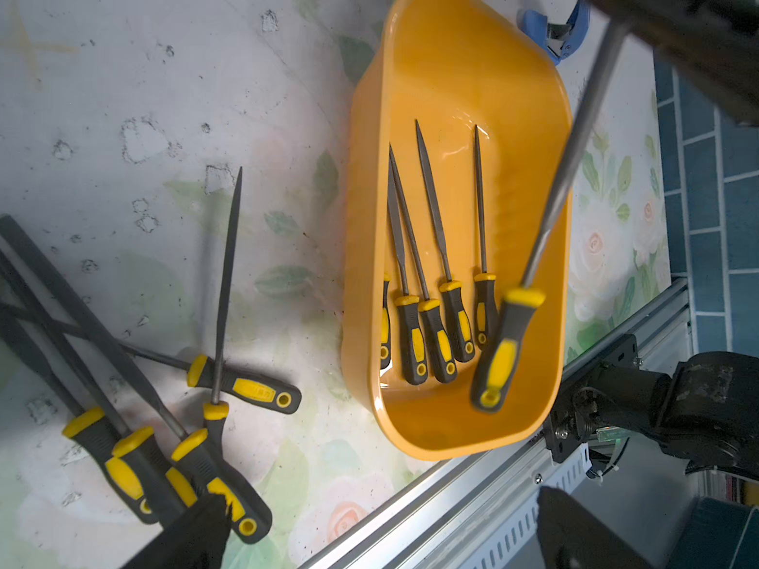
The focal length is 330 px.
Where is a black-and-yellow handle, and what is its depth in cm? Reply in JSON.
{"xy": [196, 454], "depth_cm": 15.6}
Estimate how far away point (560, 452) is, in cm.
34.3
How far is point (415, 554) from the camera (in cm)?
25.9
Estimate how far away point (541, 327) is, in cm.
24.8
